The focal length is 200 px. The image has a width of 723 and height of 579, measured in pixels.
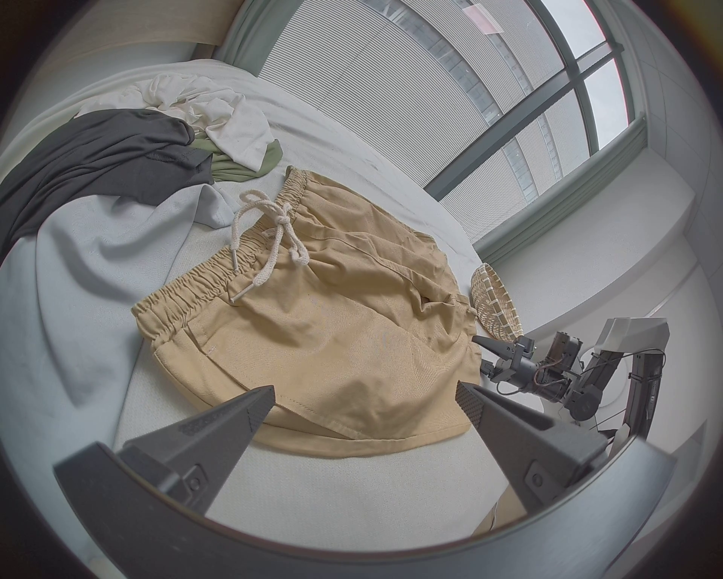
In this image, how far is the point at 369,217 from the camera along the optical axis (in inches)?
12.21

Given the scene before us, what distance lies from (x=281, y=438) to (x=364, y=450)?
0.075 m

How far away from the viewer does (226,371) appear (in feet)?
0.356

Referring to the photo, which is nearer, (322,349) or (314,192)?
(322,349)

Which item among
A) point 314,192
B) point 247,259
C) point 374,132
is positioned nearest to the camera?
point 247,259

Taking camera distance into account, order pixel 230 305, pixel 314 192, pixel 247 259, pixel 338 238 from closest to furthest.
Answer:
pixel 230 305, pixel 247 259, pixel 338 238, pixel 314 192

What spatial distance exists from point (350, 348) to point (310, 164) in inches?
14.26

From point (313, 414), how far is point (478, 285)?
0.545 metres

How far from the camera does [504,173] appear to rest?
111.5cm

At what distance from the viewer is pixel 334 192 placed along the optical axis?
0.915 feet

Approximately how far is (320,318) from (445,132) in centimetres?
147.1

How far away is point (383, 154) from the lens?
109.3cm

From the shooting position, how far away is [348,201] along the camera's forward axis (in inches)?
11.29

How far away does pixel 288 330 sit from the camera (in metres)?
0.157

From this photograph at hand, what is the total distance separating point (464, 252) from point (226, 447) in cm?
102.4

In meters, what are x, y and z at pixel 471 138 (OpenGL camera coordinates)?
(0.771, 1.060, -1.036)

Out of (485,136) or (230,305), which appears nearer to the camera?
(230,305)

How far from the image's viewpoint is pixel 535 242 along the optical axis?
57.98 inches

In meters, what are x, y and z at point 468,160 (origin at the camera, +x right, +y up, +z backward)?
(0.739, 0.893, -1.083)

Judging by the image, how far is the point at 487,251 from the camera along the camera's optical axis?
1.620 metres

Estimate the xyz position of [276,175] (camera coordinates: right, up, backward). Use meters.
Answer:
(-0.133, 0.179, -0.265)

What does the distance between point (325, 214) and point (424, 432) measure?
0.299 m

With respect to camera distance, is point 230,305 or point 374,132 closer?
point 230,305
